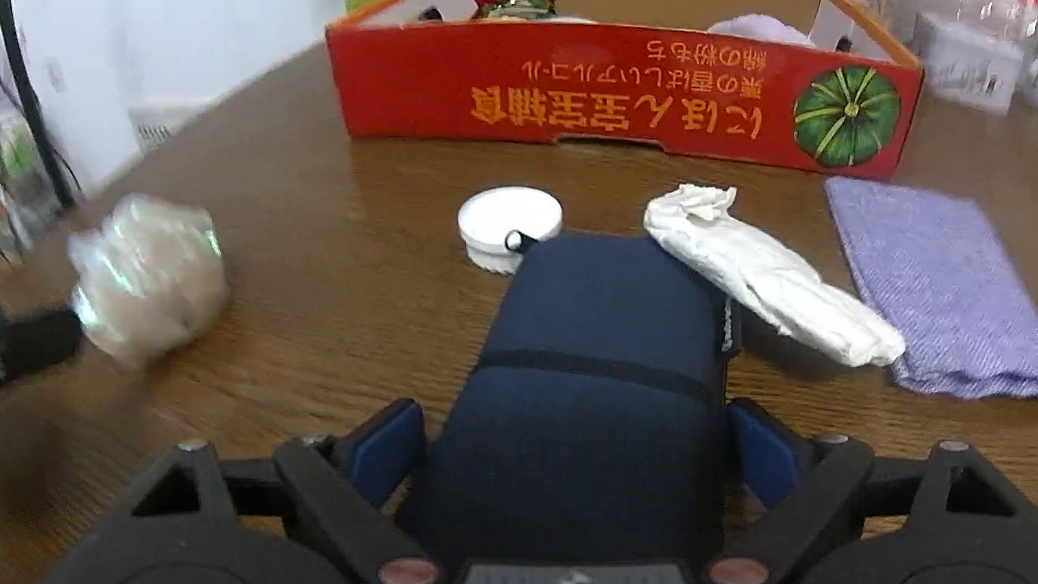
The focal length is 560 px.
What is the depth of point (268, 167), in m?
0.30
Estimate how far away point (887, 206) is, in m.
0.25
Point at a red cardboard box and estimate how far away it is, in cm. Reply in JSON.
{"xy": [413, 66], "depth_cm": 27.7}
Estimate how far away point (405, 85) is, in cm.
28.6
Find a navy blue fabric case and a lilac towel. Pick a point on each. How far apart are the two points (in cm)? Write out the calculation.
Navy blue fabric case: at (581, 445), depth ≈ 11.5 cm
Lilac towel: at (930, 264), depth ≈ 21.1 cm
Offset across the image ≈ 15.9 cm
Depth offset = 21.1 - 11.5 = 9.6 cm
Total distance = sqrt(offset across the image^2 + depth offset^2) = sqrt(15.9^2 + 9.6^2) = 18.6 cm
